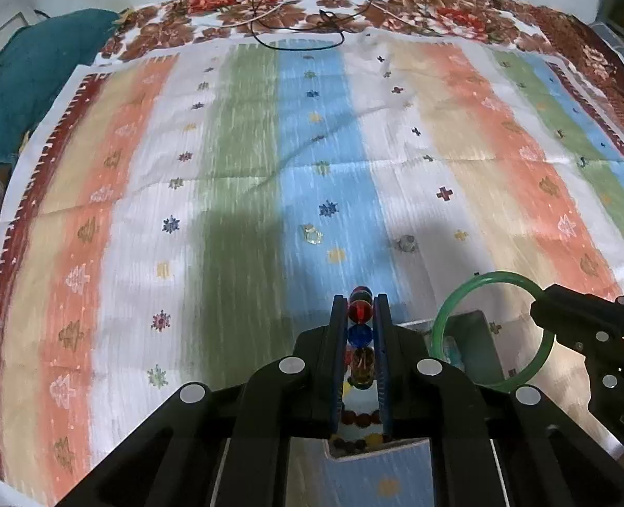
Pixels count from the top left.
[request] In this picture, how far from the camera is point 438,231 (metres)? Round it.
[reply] roughly 0.34 m
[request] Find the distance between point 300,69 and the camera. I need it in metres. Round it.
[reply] roughly 0.50 m
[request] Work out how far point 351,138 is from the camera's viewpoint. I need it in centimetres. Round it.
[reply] roughly 41 cm
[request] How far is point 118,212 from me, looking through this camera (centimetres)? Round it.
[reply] roughly 36 cm
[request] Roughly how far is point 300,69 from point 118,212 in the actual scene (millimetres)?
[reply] roughly 384 mm
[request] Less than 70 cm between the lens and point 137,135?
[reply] yes
